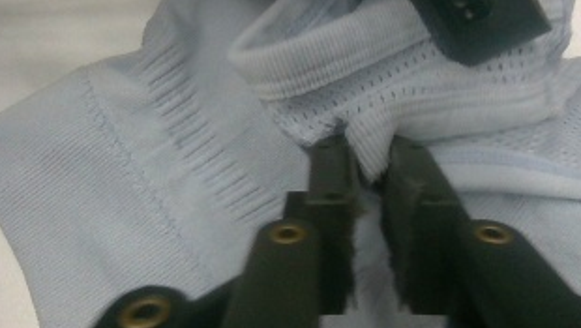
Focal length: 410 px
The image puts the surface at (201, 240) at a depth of 12 centimeters.
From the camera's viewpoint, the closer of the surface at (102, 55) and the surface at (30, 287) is the surface at (30, 287).
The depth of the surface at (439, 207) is 7 centimeters.
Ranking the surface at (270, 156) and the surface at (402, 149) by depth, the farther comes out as the surface at (270, 156).
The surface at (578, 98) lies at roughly 17 centimeters from the camera.
